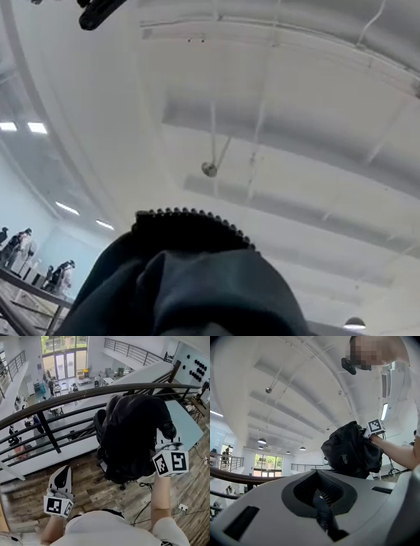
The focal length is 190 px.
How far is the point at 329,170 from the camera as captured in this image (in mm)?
2186

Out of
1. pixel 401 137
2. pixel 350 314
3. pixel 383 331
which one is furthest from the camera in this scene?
pixel 350 314

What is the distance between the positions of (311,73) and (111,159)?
2408 mm

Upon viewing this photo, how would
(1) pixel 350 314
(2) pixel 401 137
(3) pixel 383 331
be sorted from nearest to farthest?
1. (2) pixel 401 137
2. (3) pixel 383 331
3. (1) pixel 350 314

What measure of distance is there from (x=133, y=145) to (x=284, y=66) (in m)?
2.060

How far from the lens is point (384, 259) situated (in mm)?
2588

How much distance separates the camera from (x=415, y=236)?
2024mm

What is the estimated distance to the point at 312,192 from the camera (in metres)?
2.669

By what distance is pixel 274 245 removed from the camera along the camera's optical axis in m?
4.002

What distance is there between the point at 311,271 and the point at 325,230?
5.330 ft

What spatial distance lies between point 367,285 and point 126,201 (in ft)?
18.184

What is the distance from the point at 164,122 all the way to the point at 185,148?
1.845ft

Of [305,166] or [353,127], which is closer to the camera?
[353,127]

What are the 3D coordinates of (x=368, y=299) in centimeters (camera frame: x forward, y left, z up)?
(317.8, -422.4, -341.9)

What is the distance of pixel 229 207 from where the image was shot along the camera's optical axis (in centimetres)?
376.3

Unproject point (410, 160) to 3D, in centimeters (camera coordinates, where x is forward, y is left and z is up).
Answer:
(159.9, -237.9, 27.6)

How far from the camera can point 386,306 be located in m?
2.520

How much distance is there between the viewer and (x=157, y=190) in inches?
134.51

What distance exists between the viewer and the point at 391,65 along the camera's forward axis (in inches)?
43.82

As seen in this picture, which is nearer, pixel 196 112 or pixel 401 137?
pixel 401 137

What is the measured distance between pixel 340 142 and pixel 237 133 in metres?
1.289

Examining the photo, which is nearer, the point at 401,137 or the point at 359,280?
the point at 401,137

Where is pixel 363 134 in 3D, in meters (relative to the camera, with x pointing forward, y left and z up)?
(1.810, -1.706, 0.488)
